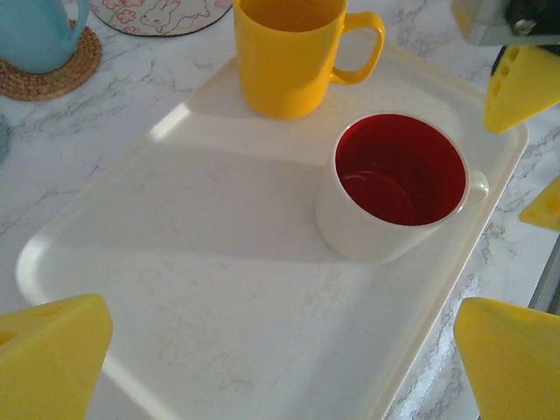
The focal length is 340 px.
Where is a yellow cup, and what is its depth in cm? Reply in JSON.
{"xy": [286, 38], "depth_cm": 22.5}
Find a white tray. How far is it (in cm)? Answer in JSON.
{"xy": [243, 321], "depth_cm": 24.3}
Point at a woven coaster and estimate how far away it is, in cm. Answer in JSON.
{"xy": [20, 85], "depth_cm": 31.5}
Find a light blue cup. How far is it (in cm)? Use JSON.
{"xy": [38, 38], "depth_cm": 28.7}
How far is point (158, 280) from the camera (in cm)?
25.2
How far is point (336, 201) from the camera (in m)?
0.210
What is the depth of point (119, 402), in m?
0.221
